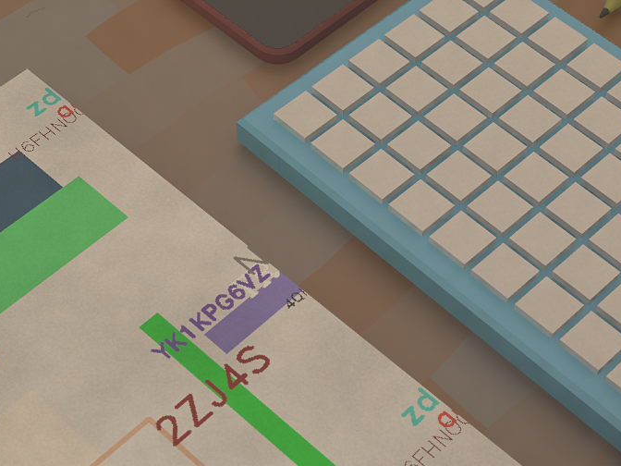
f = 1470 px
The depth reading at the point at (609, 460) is 46.2cm.
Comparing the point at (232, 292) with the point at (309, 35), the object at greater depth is the point at (309, 35).
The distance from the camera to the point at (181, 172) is 53.0cm.
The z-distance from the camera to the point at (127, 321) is 47.0cm.
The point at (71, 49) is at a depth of 56.7cm.
